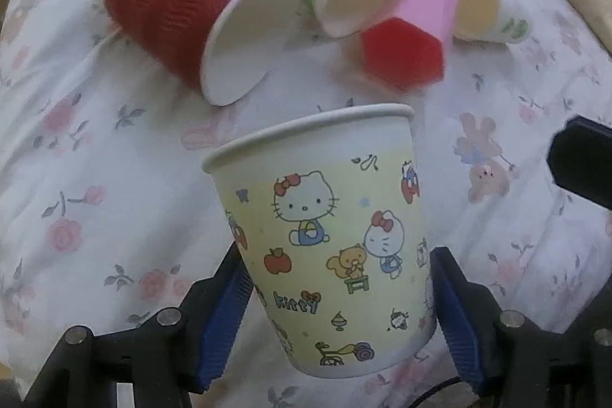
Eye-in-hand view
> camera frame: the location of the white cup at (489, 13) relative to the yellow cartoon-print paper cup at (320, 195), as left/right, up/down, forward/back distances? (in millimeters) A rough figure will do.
Right by 135 millimetres, up by 139 millimetres, forward by 173 millimetres.
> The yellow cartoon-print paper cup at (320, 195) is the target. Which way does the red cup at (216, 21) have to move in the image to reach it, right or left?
Right.
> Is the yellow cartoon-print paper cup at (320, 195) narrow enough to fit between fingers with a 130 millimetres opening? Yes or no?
Yes.
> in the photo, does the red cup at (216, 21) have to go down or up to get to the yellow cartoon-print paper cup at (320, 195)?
Down.
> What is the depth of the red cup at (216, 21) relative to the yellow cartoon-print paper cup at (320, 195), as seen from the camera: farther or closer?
Farther.
